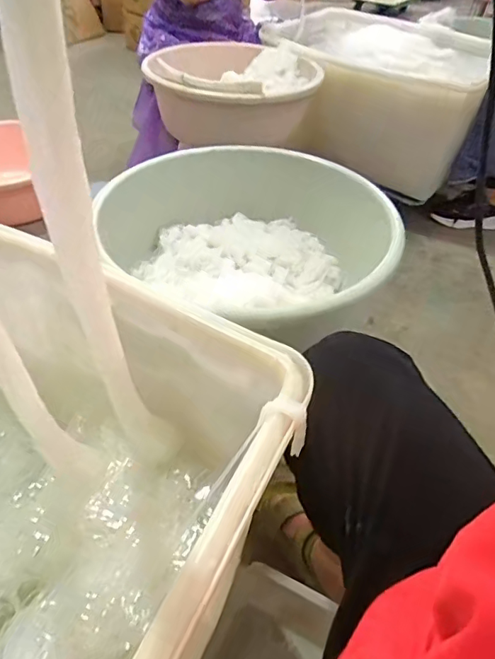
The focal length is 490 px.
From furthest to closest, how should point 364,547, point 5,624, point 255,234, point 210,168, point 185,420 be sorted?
point 210,168 → point 255,234 → point 185,420 → point 5,624 → point 364,547

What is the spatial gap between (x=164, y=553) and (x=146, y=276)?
0.447 metres

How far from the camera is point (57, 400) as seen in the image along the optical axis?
770 mm

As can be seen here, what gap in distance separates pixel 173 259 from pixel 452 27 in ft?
4.042

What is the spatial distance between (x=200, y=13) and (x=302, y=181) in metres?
0.631

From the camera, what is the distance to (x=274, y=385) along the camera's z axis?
522 mm

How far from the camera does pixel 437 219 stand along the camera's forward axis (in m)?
1.541

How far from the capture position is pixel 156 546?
0.562 meters

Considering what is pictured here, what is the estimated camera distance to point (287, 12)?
2471 millimetres

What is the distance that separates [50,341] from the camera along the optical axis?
73.4 cm

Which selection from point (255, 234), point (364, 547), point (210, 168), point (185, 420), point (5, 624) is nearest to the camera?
point (364, 547)

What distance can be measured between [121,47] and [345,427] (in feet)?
8.505

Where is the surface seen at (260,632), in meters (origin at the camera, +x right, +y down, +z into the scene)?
(0.020, 0.460, 0.755)

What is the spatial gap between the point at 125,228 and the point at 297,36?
2.882 feet

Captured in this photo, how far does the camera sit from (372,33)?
143.4 cm

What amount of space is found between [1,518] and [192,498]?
0.738 ft

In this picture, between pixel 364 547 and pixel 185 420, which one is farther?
pixel 185 420

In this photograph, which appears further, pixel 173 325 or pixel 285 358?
pixel 173 325

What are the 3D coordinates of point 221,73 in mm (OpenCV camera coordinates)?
(-75, -737, 1402)

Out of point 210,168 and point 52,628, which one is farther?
point 210,168

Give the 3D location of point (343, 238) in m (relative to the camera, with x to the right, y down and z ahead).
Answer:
(0.272, -0.257, 1.389)

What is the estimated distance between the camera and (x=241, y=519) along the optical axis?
399 mm

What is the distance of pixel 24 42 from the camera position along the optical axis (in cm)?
27.3
